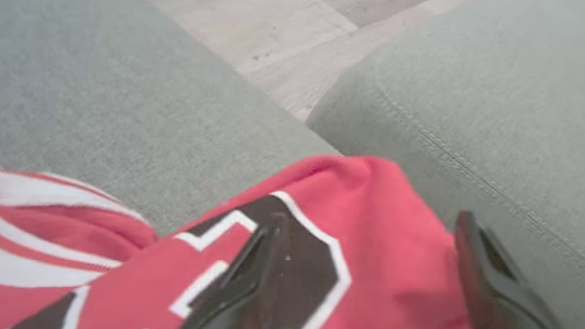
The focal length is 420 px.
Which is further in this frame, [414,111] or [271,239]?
[414,111]

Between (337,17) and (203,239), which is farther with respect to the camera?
(337,17)

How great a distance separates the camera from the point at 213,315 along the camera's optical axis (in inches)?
3.05

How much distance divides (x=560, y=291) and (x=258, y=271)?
1.073 ft

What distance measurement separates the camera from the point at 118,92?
236 millimetres

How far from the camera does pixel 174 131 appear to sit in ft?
0.743

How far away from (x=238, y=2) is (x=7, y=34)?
0.828m

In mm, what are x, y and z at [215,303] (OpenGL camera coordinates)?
(-14, -26, -80)

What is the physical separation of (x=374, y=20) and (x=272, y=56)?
359 mm

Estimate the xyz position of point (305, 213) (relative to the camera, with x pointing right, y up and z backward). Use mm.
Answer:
(4, -14, -119)

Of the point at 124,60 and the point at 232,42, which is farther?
the point at 232,42

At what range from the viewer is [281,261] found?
9.8 cm

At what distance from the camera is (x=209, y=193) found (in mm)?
204

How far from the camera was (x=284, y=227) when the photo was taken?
10.3cm

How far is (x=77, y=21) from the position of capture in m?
0.269

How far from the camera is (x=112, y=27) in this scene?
27.5 centimetres
